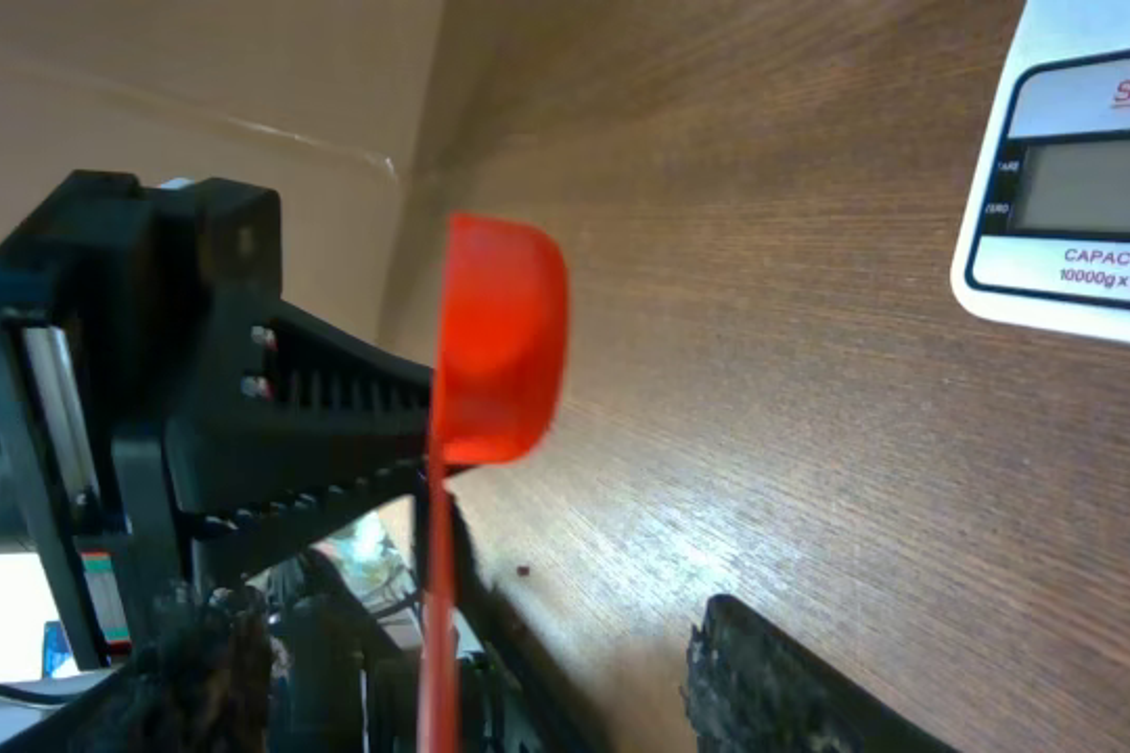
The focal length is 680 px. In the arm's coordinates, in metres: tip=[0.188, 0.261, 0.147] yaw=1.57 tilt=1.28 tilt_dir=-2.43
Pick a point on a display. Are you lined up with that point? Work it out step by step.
Display: at (1093, 180)
Going straight down, the gripper lands at: (1116, 637)
Gap right in the picture ≈ 0.034 m (measured parallel to the ground, though from here the point appears left of the landing spot)
Gap up in the picture ≈ 0.099 m
Picture right, in the arm's axes = (cos(yaw), sin(yaw)) = (cos(1.57), sin(1.57)) = (0.001, 1.000)
Picture up, in the arm's axes = (-sin(yaw), cos(yaw)) = (-1.000, 0.001)
Move = gap right × picture right + gap up × picture up = 0.034 × (0.001, 1.000) + 0.099 × (-1.000, 0.001) = (-0.099, 0.034) m
Goal = tip + move = (0.188, 0.261) + (-0.099, 0.034) = (0.089, 0.295) m
Length of the move = √((-0.099)² + 0.034²) = 0.105 m
Lined up (within 0.02 m)? 0.105 ≥ 0.02, so no
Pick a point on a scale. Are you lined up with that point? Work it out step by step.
Scale: at (1061, 243)
Going straight down, the gripper lands at: (1116, 637)
Gap right in the picture ≈ 0.023 m (measured parallel to the ground, though from here the point appears left of the landing spot)
Gap up in the picture ≈ 0.088 m
Picture right, in the arm's axes = (cos(yaw), sin(yaw)) = (cos(1.57), sin(1.57)) = (0.001, 1.000)
Picture up, in the arm's axes = (-sin(yaw), cos(yaw)) = (-1.000, 0.001)
Move = gap right × picture right + gap up × picture up = 0.023 × (0.001, 1.000) + 0.088 × (-1.000, 0.001) = (-0.088, 0.023) m
Goal = tip + move = (0.188, 0.261) + (-0.088, 0.023) = (0.100, 0.284) m
Length of the move = √((-0.088)² + 0.023²) = 0.091 m
Lined up (within 0.02 m)? 0.091 ≥ 0.02, so no
